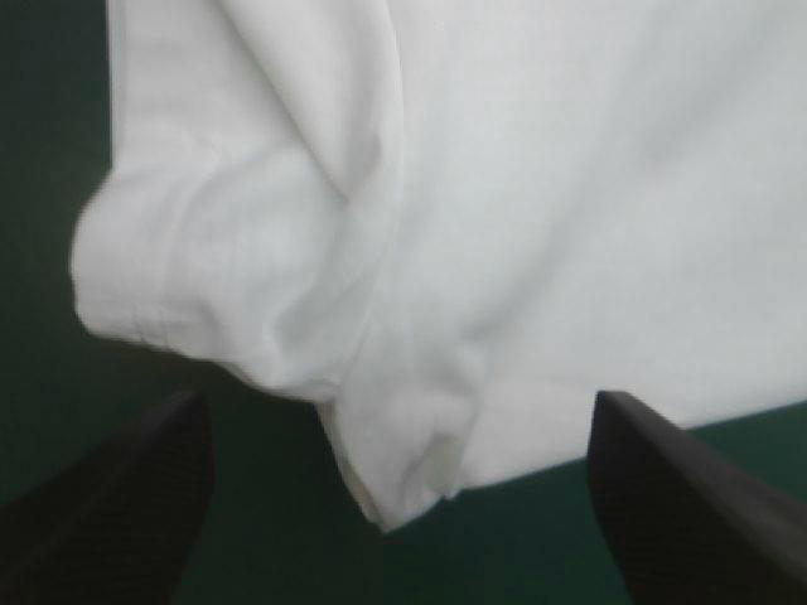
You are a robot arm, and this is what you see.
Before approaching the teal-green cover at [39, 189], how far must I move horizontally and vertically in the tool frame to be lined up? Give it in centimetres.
Aligning the claw with the teal-green cover at [39, 189] in the gripper's own frame takes 9.1 centimetres left and 3.5 centimetres up.
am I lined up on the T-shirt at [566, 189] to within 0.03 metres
No.
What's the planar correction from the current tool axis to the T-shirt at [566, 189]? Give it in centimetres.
To line the gripper up with the T-shirt at [566, 189] in its own frame, it should move 4.2 centimetres right and 3.5 centimetres up.
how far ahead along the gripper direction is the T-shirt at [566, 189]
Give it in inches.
Ignoring sideways offset, the T-shirt at [566, 189] is ahead of the fingertips along the gripper's axis by 2.2 inches.
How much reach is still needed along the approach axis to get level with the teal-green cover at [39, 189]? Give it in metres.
Measured along the approach axis, the fingertips are short of the teal-green cover at [39, 189] by 0.055 metres.
